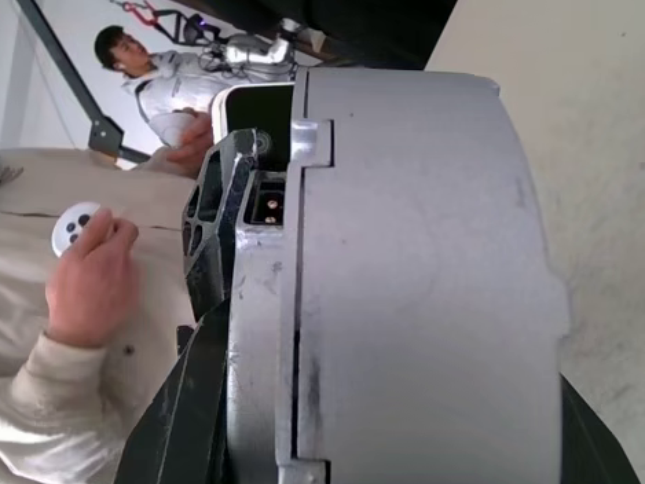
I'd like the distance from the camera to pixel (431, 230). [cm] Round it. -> Pixel (431, 230) appears at a camera distance of 6 centimetres.
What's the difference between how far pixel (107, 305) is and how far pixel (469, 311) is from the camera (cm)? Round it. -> Compared with pixel (469, 311), pixel (107, 305) is farther from the lens by 44 centimetres.
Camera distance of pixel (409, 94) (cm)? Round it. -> The camera sees pixel (409, 94) at a depth of 8 centimetres.
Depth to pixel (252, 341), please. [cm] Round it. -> In camera coordinates, pixel (252, 341) has a depth of 7 centimetres.
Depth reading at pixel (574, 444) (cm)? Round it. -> The distance between the lens and pixel (574, 444) is 7 centimetres.
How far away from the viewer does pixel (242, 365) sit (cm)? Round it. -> Measured from the camera, pixel (242, 365) is 7 centimetres away.
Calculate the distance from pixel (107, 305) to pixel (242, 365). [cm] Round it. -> Measured point to point, pixel (107, 305) and pixel (242, 365) are 48 centimetres apart.
